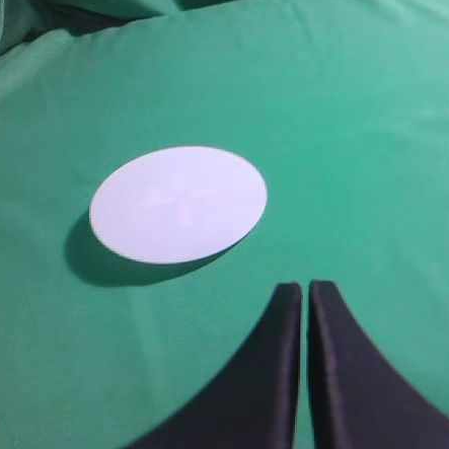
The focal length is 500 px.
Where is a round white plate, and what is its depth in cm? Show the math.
Pixel: (177, 205)
Edge pixels: (90, 211), (265, 198)
Apparent size = √((265 - 90)² + (211 - 198)²) = 175 px
True size ≈ 11.9 cm
Distance = focal length × true size / apparent size = 500 × 11.9 / 175 = 34.0 cm
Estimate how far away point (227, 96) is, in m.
0.473
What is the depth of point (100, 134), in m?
0.450
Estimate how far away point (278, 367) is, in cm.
8.0
